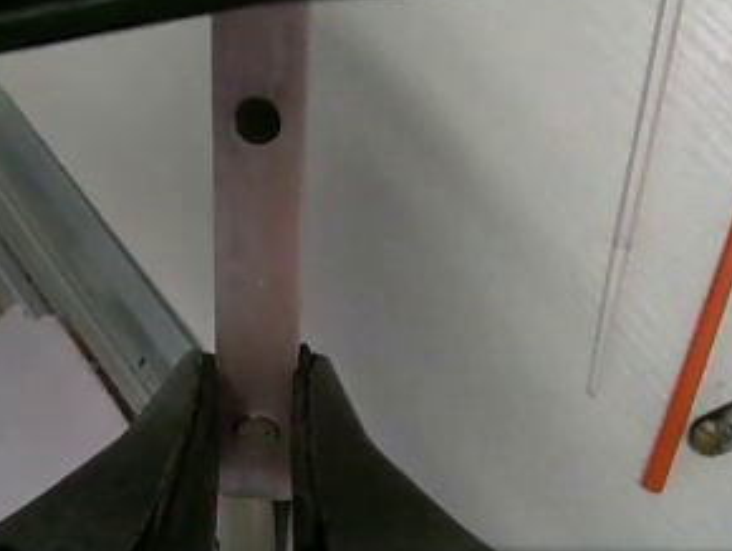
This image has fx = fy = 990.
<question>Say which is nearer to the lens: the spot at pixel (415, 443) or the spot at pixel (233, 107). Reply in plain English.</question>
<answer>That would be the spot at pixel (233, 107).</answer>
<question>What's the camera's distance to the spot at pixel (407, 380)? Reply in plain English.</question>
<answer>The spot at pixel (407, 380) sits about 358 mm away.</answer>
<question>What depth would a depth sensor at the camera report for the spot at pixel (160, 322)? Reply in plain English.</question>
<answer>Maybe 394 mm.</answer>
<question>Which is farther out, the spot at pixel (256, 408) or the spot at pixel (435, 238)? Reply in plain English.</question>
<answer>It's the spot at pixel (435, 238).</answer>
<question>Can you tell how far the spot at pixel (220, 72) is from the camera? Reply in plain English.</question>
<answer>About 120 mm from the camera.</answer>
